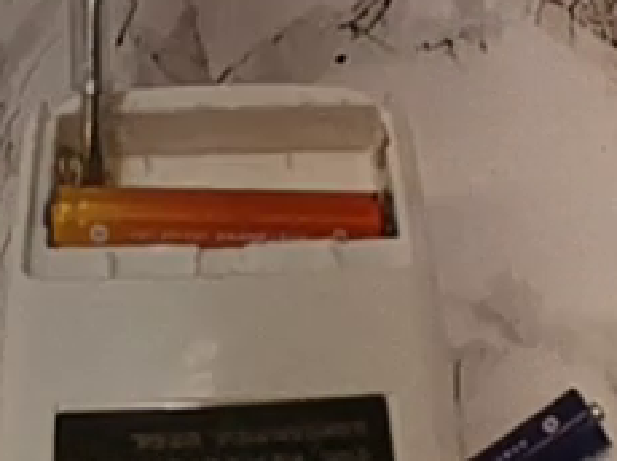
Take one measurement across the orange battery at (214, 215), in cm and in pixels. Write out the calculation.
True size ≈ 4.3 cm
Edges: (49, 215), (384, 215)
Apparent size = 384 - 49 = 335 px
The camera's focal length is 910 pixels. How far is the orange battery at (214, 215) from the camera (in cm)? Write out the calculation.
Distance from the camera = focal length × true size / apparent size = 910 × 4.3 / 335 = 11.7 cm
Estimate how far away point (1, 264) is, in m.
0.209
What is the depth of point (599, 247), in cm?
13.5
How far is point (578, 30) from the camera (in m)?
0.155
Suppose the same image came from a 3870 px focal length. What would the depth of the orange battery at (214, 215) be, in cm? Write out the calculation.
Distance from the camera = focal length × true size / apparent size = 3870 × 4.3 / 335 = 49.7 cm
